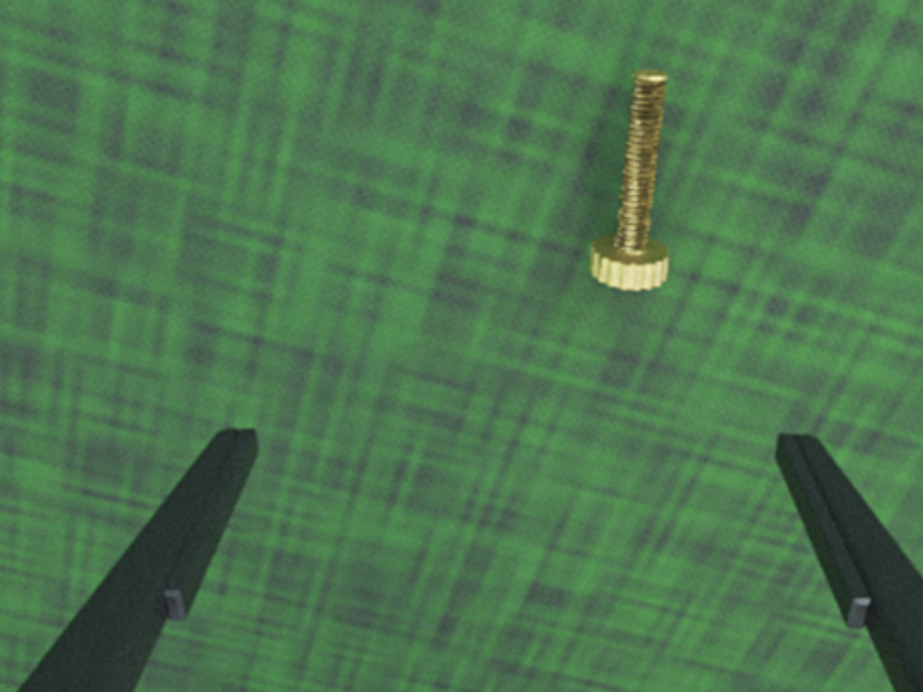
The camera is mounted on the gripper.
Question: For the fingertips to meet pixel (855, 670), what sideways, vertical and forward/back shift is required? I need it in centimeters.
Answer: right by 11.4 centimeters / down by 16.6 centimeters / forward by 9.6 centimeters

Question: How much approach distance remains between the fingertips and the bolt? I need it in centimeters.
Answer: 8.0 centimeters

Question: How far do the fingertips need to slide left or right to match up with the bolt? I need it in centimeters.
Answer: right by 2.8 centimeters

